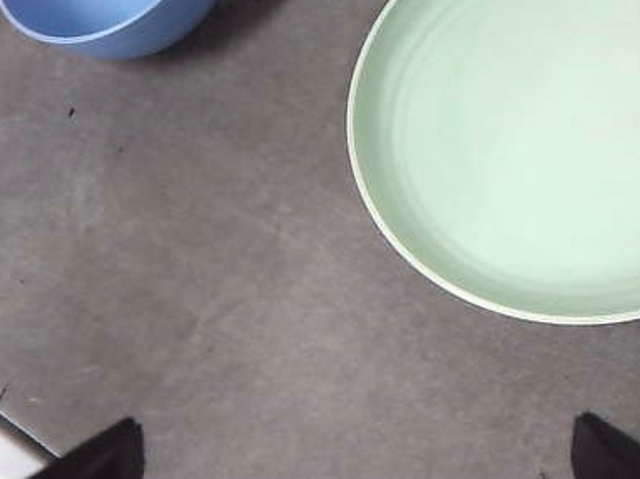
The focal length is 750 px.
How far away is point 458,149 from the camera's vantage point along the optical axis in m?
0.352

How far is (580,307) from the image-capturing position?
301 millimetres

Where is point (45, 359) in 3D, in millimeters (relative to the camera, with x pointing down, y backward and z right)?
(61, -385, -137)

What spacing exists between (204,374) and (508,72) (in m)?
0.203

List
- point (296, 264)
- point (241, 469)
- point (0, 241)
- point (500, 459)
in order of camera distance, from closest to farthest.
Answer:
point (500, 459) < point (241, 469) < point (296, 264) < point (0, 241)

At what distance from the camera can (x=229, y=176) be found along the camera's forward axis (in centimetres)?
38.7

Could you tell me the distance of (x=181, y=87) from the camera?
1.358ft

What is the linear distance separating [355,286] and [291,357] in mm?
44

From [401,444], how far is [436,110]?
158mm

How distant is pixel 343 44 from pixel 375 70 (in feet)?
0.128

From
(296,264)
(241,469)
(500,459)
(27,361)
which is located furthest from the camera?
(27,361)

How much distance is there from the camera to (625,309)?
0.958 ft

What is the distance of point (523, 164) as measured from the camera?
34.0cm

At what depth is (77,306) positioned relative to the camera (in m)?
0.389

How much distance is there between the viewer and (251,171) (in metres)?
0.384

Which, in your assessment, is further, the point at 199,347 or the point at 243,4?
the point at 243,4

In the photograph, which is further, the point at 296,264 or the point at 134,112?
the point at 134,112

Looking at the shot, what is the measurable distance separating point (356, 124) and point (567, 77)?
10.0cm

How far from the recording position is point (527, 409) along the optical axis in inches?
12.07

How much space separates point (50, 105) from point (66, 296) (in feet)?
0.378

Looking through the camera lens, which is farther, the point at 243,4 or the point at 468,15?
the point at 243,4

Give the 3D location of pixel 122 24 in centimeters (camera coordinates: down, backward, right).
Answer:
(-10.1, -36.2, -9.2)

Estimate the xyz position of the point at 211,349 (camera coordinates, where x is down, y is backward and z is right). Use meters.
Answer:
(0.052, -0.359, -0.051)
